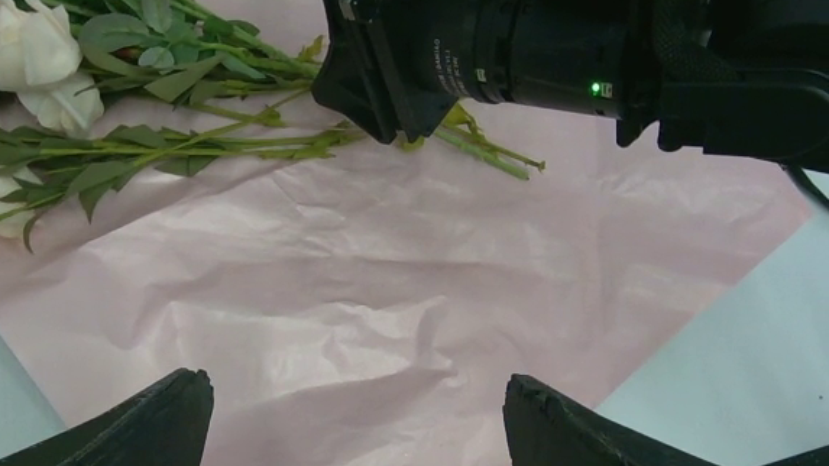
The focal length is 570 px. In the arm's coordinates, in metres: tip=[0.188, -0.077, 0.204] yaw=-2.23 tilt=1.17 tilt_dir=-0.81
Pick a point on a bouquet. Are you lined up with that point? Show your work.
Bouquet: pixel (68, 39)
Spot straight below the gripper: (248, 430)
Error right in the picture ~ -0.105 m
Error up in the picture ~ 0.176 m
Picture right, in the arm's axes = (cos(yaw), sin(yaw)) = (cos(-2.23), sin(-2.23)) = (-0.612, -0.790)
Picture up, in the arm's axes = (-sin(yaw), cos(yaw)) = (0.790, -0.612)
Move = error right * picture right + error up * picture up = -0.105 * (-0.612, -0.790) + 0.176 * (0.790, -0.612) = (0.203, -0.025) m
Target = tip + move = (0.188, -0.077) + (0.203, -0.025) = (0.391, -0.102) m
Distance to move = sqrt(0.203**2 + (-0.025)**2) = 0.205 m
Lined up (within 0.02 m)? 0.205 >= 0.02, so no
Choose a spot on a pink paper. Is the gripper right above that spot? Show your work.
Pink paper: pixel (360, 295)
Spot straight below the gripper: (248, 430)
Error right in the picture ~ 0.067 m
Error up in the picture ~ 0.085 m
Picture right, in the arm's axes = (cos(yaw), sin(yaw)) = (cos(-2.23), sin(-2.23)) = (-0.612, -0.790)
Picture up, in the arm's axes = (-sin(yaw), cos(yaw)) = (0.790, -0.612)
Move = error right * picture right + error up * picture up = 0.067 * (-0.612, -0.790) + 0.085 * (0.790, -0.612) = (0.026, -0.105) m
Target = tip + move = (0.188, -0.077) + (0.026, -0.105) = (0.214, -0.182) m
Distance to move = sqrt(0.026**2 + (-0.105)**2) = 0.108 m
Lined up (within 0.02 m)? 0.108 >= 0.02, so no
